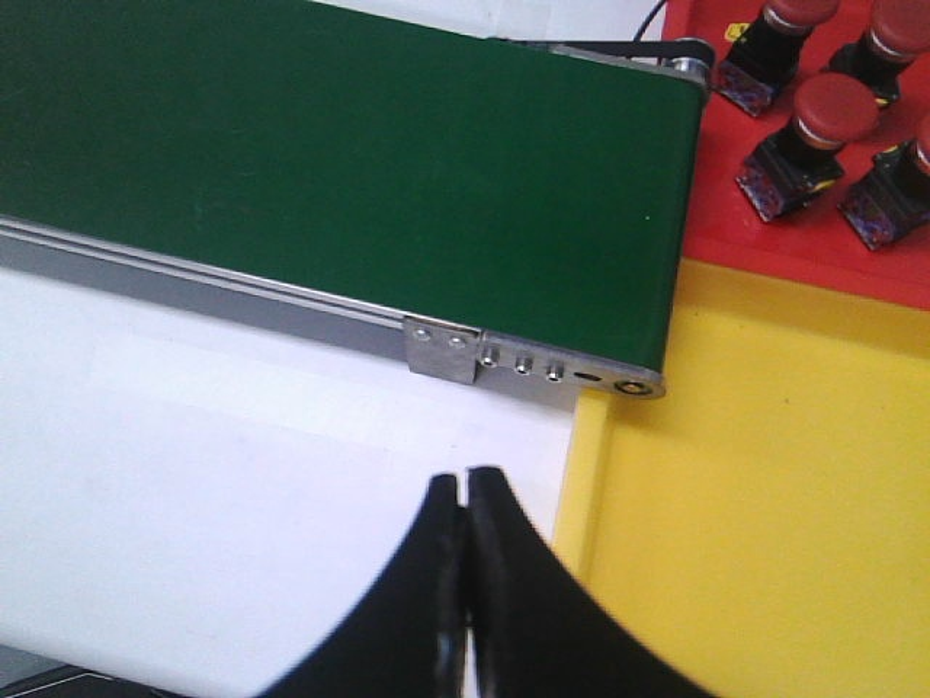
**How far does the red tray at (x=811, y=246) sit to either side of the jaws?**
right 18.6 cm

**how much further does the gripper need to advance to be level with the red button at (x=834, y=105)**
approximately 25.1 cm

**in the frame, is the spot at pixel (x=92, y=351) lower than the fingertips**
nope

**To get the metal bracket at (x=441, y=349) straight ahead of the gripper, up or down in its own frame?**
down

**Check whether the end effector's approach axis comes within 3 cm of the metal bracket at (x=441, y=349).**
nope

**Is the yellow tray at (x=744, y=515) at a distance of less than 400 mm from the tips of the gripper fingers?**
yep

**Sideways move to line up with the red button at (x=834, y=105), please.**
right 16.8 cm

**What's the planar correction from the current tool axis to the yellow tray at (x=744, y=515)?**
right 12.9 cm, then down 12.8 cm

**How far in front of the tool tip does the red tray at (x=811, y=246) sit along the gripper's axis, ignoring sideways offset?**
approximately 28.7 cm

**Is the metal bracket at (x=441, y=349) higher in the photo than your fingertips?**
yep

